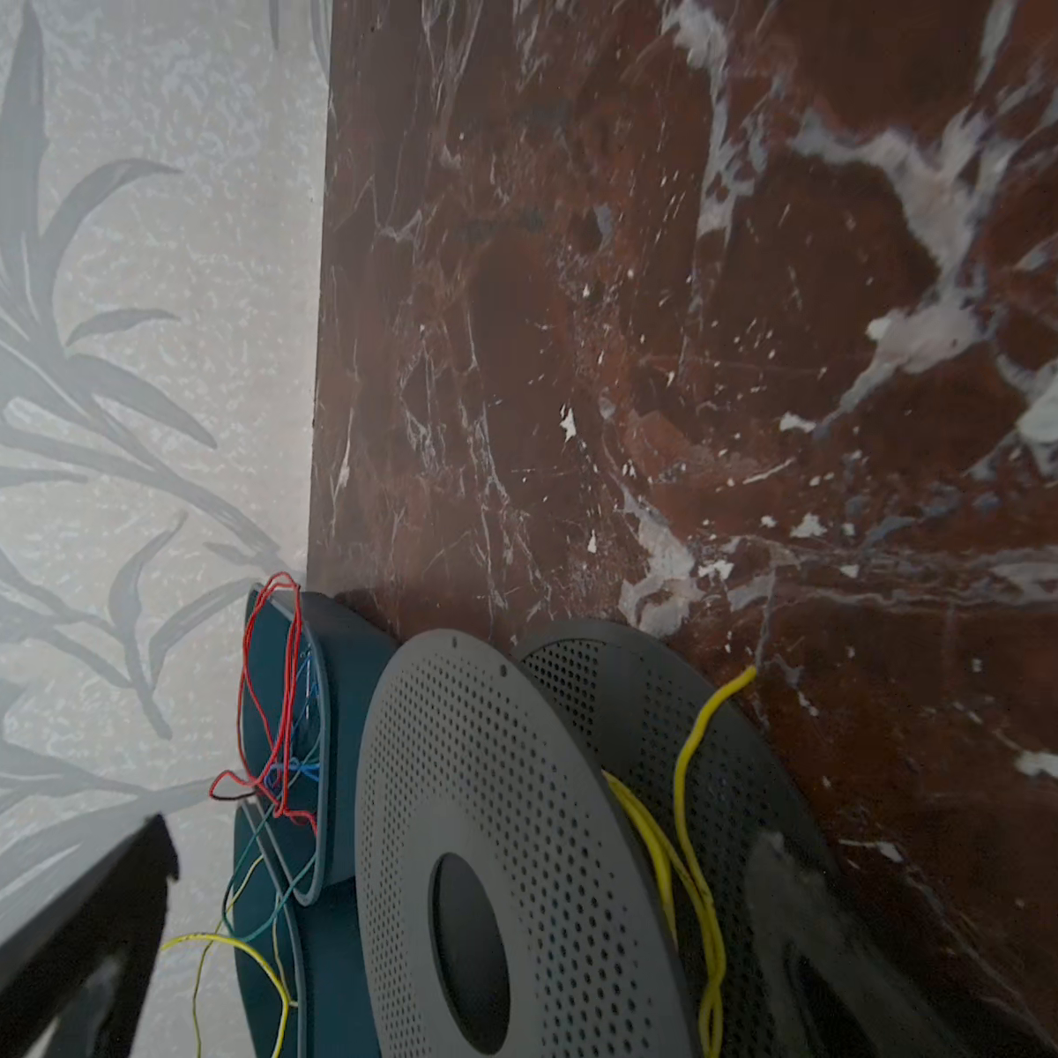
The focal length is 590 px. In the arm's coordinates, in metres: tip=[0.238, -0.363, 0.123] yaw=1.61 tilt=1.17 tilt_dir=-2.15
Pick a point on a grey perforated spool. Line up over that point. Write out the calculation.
Grey perforated spool: at (628, 692)
Where the gripper would land: (877, 762)
Error right in the picture ≈ -0.083 m
Error up in the picture ≈ 0.006 m
Picture right, in the arm's axes = (cos(yaw), sin(yaw)) = (cos(1.61), sin(1.61)) = (-0.039, 0.999)
Picture up, in the arm's axes = (-sin(yaw), cos(yaw)) = (-0.999, -0.039)
Move = error right × picture right + error up × picture up = -0.083 × (-0.039, 0.999) + 0.006 × (-0.999, -0.039) = (-0.003, -0.083) m
New position = tip + move = (0.238, -0.363) + (-0.003, -0.083) = (0.235, -0.446) m
Distance to move = √((-0.003)² + (-0.083)²) = 0.083 m
Lined up to begin with (within 0.02 m)? 0.083 ≥ 0.02, so no
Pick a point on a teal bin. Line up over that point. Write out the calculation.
Teal bin: at (346, 648)
Where the gripper would land: (877, 762)
Error right in the picture ≈ -0.272 m
Error up in the picture ≈ 0.010 m
Picture right, in the arm's axes = (cos(yaw), sin(yaw)) = (cos(1.61), sin(1.61)) = (-0.039, 0.999)
Picture up, in the arm's axes = (-sin(yaw), cos(yaw)) = (-0.999, -0.039)
Move = error right × picture right + error up × picture up = -0.272 × (-0.039, 0.999) + 0.010 × (-0.999, -0.039) = (0.001, -0.272) m
New position = tip + move = (0.238, -0.363) + (0.001, -0.272) = (0.239, -0.635) m
Distance to move = √(0.001² + (-0.272)²) = 0.272 m
Lined up to begin with (within 0.02 m)? 0.272 ≥ 0.02, so no
